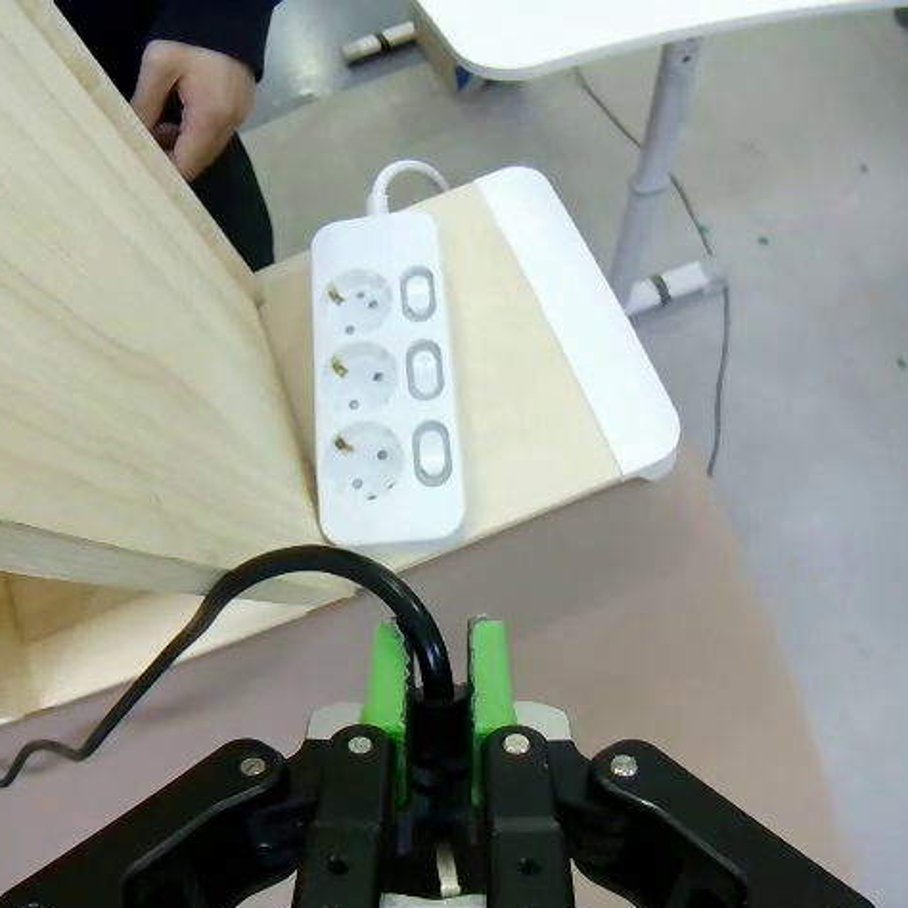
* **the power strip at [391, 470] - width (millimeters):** 70
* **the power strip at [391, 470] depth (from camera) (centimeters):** 33
